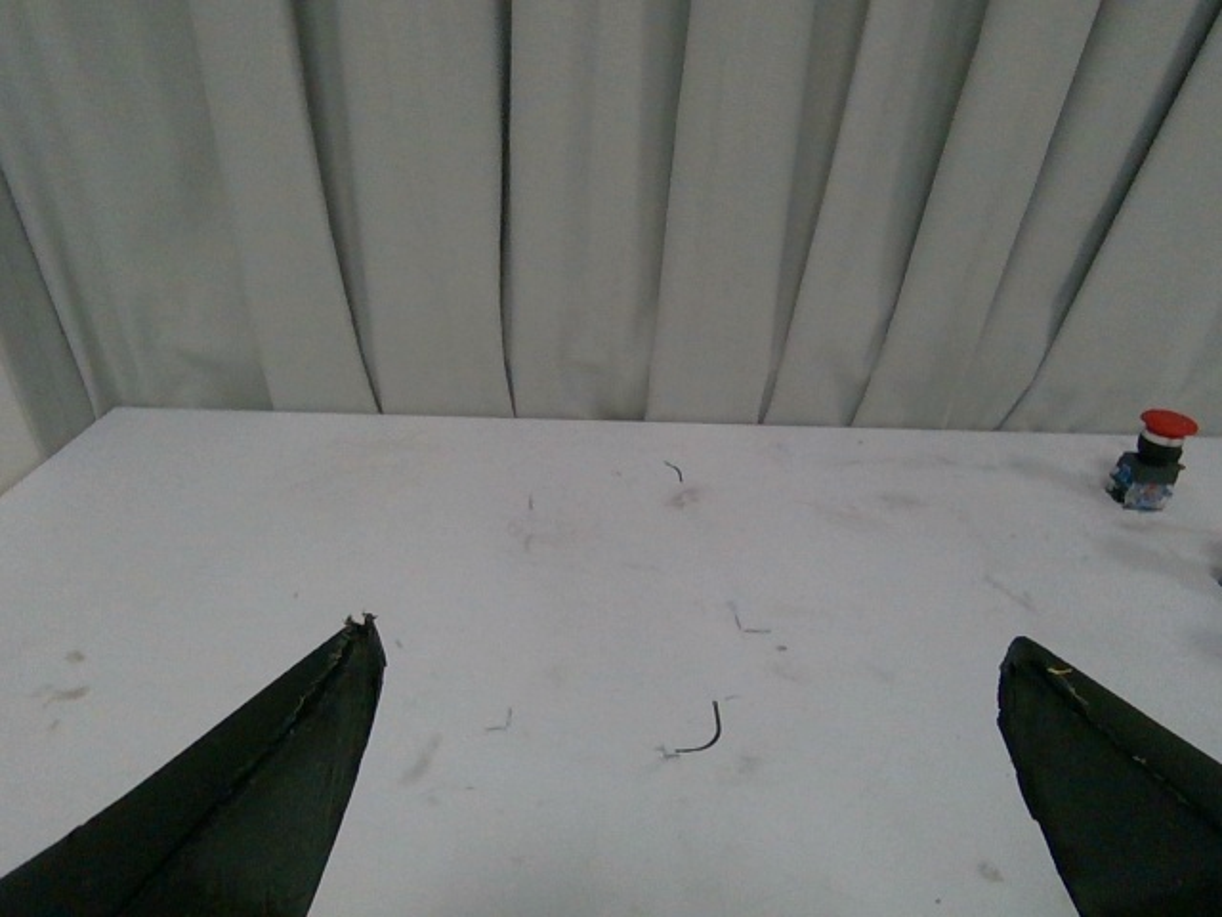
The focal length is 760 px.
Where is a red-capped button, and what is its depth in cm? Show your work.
Location: (1173, 425)
Endpoints: (1146, 424), (1198, 424)
Size in pixels = 1198 - 1146 = 52 px
Real size ~ 3.8 cm
Distance from the camera = focal length * real size / size in pixels = 760 * 3.8 / 52 = 55.5 cm
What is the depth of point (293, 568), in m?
0.51
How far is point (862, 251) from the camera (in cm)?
59.8
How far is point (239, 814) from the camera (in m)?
0.07
